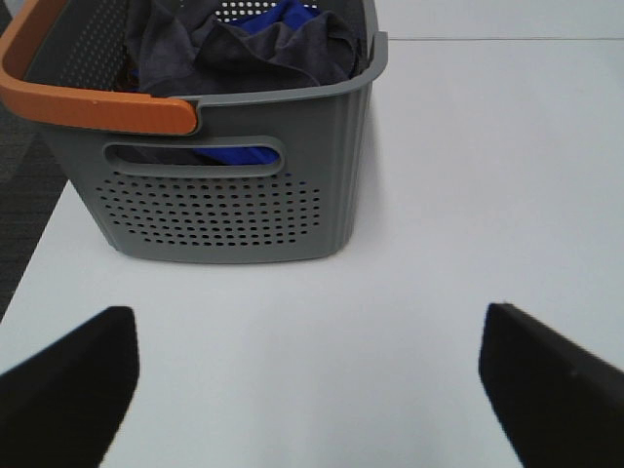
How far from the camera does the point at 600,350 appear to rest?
0.383m

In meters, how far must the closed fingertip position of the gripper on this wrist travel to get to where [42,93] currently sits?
0.254

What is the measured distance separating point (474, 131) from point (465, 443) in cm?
35.2

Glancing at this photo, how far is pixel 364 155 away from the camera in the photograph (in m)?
0.537

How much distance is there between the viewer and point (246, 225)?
0.390 meters

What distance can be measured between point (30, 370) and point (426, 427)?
0.317 meters

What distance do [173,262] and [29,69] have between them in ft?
0.628

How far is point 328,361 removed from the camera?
14.91 inches

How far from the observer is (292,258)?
1.428 ft

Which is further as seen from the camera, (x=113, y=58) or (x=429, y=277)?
(x=113, y=58)

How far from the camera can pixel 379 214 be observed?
479mm

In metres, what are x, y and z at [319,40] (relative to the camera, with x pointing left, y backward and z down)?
(-0.009, -0.469, -0.168)

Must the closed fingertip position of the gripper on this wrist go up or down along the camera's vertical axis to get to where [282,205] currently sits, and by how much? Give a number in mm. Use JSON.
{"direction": "up", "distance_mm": 38}

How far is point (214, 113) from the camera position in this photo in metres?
0.292

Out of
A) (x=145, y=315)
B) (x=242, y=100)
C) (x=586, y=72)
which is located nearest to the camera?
(x=242, y=100)

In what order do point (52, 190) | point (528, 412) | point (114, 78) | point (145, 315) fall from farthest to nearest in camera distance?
point (52, 190) > point (114, 78) > point (145, 315) > point (528, 412)

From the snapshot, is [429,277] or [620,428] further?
[429,277]

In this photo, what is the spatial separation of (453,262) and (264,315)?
0.583 feet

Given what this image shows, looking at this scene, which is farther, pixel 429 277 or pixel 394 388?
pixel 429 277

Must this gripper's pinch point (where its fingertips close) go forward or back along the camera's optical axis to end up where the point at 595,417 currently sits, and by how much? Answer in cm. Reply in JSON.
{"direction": "back", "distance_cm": 4.2}

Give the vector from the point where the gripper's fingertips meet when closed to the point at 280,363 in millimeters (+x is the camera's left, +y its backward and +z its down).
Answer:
(23, -257, 86)

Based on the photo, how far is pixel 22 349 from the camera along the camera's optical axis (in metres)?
0.388

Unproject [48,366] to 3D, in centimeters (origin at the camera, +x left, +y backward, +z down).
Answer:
(4.7, -8.7, 2.7)

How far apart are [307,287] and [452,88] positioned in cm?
35.5

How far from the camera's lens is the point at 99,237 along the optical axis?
1.516ft

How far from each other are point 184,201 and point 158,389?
143 millimetres

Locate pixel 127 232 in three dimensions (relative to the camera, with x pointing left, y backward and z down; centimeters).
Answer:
(15.4, -40.7, 1.7)
